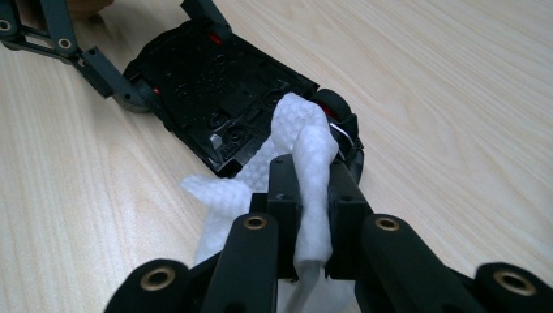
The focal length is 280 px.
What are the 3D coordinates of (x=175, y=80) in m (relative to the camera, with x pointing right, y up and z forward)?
(-0.056, 0.043, 0.158)

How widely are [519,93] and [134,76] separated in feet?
0.867

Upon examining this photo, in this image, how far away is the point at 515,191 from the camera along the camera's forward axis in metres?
0.160

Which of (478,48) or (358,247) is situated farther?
(478,48)

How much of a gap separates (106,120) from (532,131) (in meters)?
0.275

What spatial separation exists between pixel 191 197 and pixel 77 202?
0.058 meters

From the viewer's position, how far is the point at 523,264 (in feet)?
0.452

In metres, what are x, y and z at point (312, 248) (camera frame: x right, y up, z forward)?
(0.009, -0.023, 0.072)

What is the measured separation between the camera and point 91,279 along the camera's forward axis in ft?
0.412

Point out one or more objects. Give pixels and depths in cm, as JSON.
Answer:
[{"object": "wheel", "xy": [333, 103], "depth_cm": 12.7}, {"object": "white wet wipe", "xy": [312, 170], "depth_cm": 8.3}]

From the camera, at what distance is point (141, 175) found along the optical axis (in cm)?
15.5

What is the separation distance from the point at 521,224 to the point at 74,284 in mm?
221

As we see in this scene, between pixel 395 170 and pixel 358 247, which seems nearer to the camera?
pixel 358 247

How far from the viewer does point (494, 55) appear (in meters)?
0.230

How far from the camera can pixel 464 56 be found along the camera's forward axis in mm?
227

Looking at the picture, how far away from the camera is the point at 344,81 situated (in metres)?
0.204

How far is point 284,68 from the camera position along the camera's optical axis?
153 millimetres

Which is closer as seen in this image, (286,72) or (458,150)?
(286,72)
